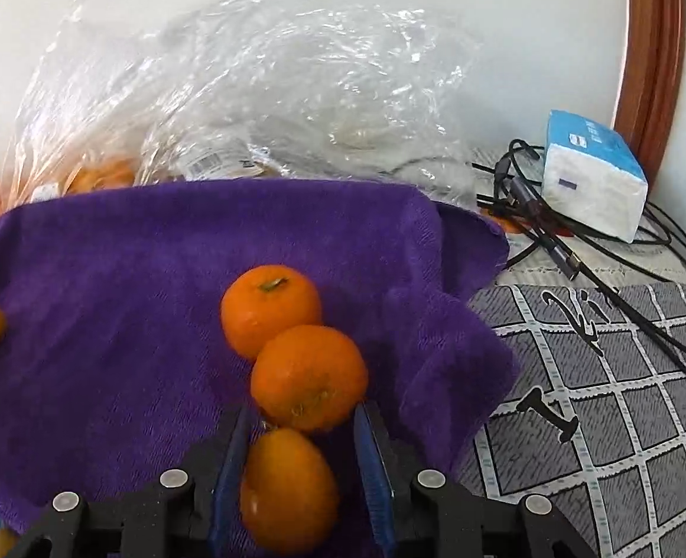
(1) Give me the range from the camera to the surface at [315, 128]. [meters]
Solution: 0.266 meters.
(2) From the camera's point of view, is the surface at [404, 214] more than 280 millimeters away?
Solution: No.
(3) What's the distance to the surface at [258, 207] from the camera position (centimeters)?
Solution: 20.8 centimeters.
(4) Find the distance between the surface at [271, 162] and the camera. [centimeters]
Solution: 23.0 centimeters.
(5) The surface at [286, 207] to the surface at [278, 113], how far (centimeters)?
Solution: 10.3 centimeters.
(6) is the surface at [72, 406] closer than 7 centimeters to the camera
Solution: No.
